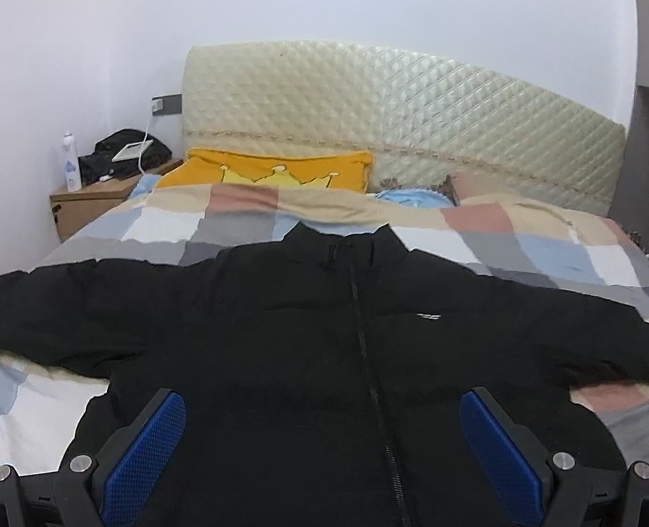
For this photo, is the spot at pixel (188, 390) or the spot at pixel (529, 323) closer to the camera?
spot at pixel (188, 390)
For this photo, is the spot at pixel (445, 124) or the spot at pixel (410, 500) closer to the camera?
spot at pixel (410, 500)
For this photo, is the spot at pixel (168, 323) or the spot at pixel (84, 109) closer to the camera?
spot at pixel (168, 323)
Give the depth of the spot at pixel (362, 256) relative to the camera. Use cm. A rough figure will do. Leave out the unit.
54
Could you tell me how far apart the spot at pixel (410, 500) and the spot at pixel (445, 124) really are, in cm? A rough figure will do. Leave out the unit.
110
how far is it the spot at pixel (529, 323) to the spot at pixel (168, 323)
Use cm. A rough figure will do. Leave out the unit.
51
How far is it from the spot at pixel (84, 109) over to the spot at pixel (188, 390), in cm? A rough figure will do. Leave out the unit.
139
